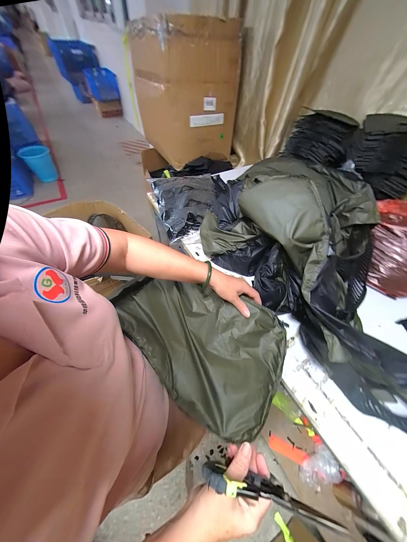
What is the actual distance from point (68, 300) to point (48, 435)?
137 millimetres

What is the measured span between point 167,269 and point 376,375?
0.48m

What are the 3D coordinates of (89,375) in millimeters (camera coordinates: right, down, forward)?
(-133, 122, 214)

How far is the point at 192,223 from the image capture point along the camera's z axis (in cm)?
67.2

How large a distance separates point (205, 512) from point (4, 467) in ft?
0.84

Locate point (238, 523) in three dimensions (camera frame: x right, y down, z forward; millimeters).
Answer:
(45, 327, 235)

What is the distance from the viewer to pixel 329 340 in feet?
1.16

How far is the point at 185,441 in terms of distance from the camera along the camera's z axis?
1.260 feet

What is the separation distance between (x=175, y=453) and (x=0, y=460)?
13.66 inches

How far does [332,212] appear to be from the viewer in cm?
59.7

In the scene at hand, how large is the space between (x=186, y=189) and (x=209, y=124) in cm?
58.9

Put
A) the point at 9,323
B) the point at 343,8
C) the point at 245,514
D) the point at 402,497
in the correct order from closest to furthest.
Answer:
1. the point at 9,323
2. the point at 245,514
3. the point at 402,497
4. the point at 343,8

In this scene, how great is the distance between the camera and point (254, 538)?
71.6cm

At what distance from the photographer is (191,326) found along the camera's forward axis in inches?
16.99

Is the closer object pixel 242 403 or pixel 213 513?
pixel 213 513

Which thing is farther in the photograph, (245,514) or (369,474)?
(369,474)

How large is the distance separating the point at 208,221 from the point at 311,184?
299 millimetres

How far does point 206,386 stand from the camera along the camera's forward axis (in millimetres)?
345

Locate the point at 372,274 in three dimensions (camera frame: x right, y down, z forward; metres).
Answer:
(0.490, 0.009, 0.528)

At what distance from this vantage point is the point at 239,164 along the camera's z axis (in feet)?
4.04

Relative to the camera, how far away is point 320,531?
0.63m

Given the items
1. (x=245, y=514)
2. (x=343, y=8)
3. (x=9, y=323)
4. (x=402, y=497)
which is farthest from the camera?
(x=343, y=8)
